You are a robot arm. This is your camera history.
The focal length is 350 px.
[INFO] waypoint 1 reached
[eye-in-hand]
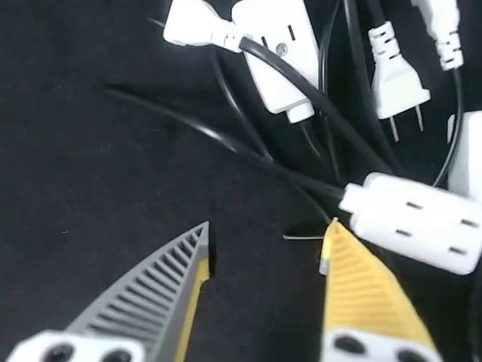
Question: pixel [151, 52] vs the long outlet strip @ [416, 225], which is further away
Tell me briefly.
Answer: Pixel [151, 52] is more distant.

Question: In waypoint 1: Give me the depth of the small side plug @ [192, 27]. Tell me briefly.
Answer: Roughly 152 mm from the viewpoint.

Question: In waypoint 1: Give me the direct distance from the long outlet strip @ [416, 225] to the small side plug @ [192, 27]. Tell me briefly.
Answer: Straight line: 125 mm.

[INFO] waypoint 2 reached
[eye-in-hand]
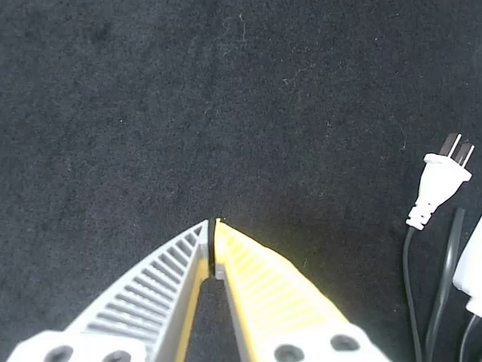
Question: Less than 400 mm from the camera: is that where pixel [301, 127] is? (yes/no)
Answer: yes

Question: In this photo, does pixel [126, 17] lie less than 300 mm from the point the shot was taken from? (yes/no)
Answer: yes

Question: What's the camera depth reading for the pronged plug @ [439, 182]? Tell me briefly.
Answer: Depth: 183 mm.

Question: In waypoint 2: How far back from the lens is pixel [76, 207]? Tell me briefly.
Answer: About 174 mm from the camera.

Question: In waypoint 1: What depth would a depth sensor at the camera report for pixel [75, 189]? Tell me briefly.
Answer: That's 182 mm.

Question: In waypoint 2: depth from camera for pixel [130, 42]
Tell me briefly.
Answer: Maybe 187 mm.

